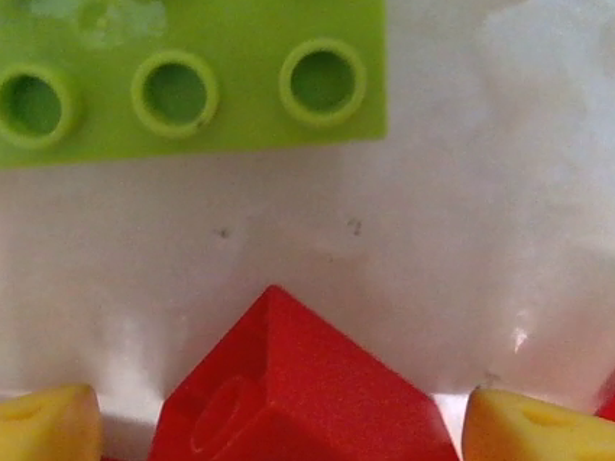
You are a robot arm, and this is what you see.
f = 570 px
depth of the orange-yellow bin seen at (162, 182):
orange-yellow bin not found
measured depth of the spot at (482, 226):
93 millimeters
pixel of the pale marble-look table:
(518, 146)
